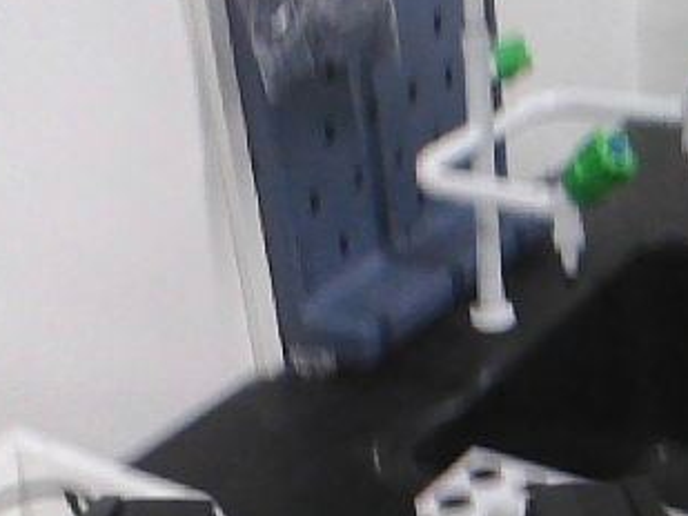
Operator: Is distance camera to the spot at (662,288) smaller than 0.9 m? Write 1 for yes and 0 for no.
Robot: 0
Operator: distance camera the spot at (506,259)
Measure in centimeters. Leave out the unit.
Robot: 117.7
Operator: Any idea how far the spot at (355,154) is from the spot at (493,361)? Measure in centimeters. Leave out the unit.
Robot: 24.6
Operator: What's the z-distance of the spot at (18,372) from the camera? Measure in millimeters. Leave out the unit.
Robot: 842
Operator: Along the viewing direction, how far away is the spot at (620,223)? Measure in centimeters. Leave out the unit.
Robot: 126.1
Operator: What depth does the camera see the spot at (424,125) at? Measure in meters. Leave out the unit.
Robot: 1.170
